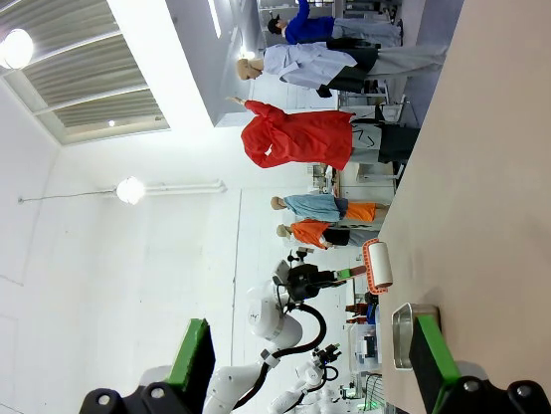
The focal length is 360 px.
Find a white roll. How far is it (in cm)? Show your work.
Location: (379, 252)
Edge pixels: (376, 243), (384, 287)
Span in the image = √((384 − 376)² + (287 − 243)²) = 45 px
True span ≈ 10.6 cm
Depth = focal length × true span ÷ span in the image = 360 × 10.6 ÷ 45 = 84.8 cm
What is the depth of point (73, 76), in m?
3.552
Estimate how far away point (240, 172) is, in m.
5.188
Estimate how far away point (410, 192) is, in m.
0.841
